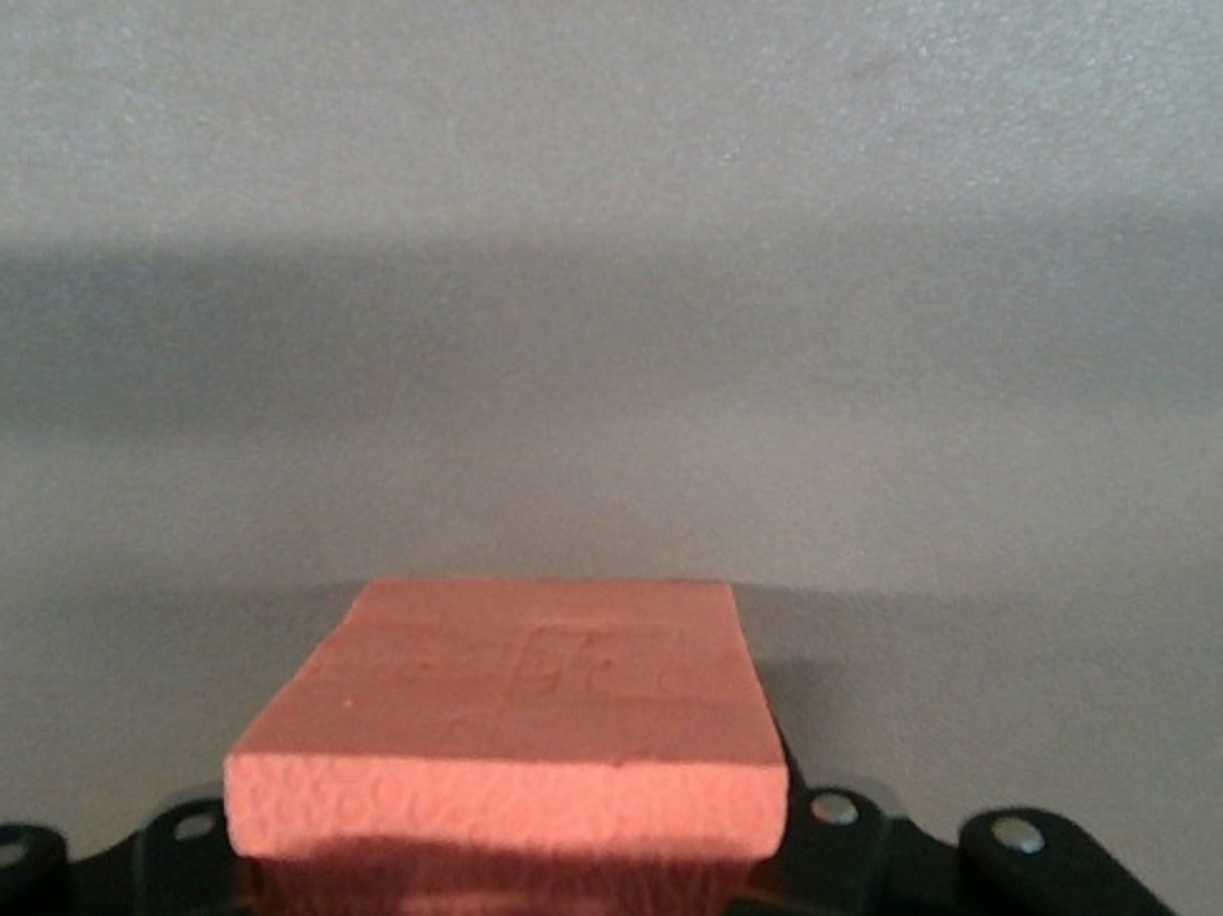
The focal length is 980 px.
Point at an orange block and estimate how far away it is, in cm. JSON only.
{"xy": [509, 766], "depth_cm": 10.0}
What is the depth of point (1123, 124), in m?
0.146
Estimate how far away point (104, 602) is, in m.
0.163
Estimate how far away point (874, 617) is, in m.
0.161
